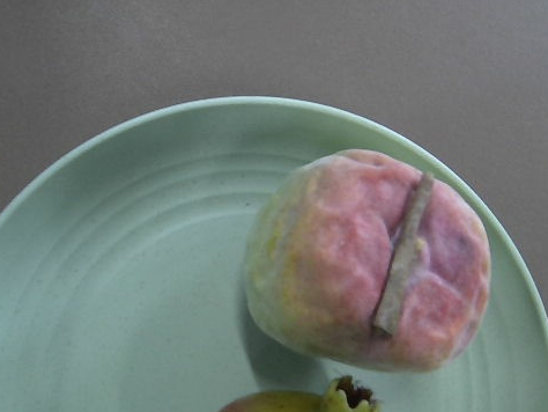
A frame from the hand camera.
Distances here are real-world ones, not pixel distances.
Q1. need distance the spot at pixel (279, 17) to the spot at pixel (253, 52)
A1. Around 2.0 centimetres.

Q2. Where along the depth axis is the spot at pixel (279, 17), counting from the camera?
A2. Around 23.4 centimetres.

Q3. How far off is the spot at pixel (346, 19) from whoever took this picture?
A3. Around 24.0 centimetres.

